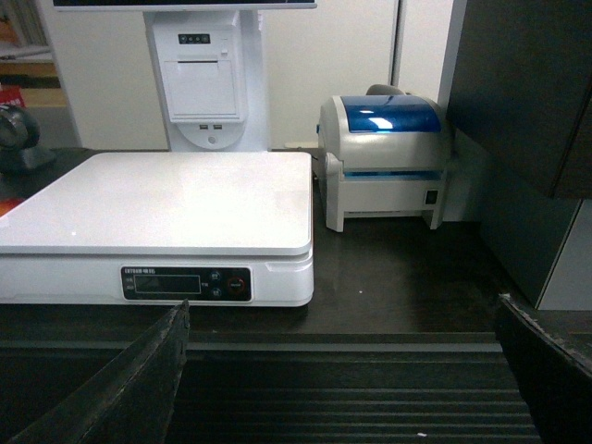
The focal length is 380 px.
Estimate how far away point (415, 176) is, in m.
0.515
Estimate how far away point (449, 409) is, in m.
0.425
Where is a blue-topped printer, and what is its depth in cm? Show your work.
Pixel: (385, 145)
Edge pixels: (322, 164), (447, 160)
Apparent size = √((447 - 322)² + (164 - 160)²) = 125 px
Real size ≈ 16.6 cm
Depth = focal length · real size / apparent size = 380 · 16.6 / 125 = 50.5 cm
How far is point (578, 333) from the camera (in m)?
0.382
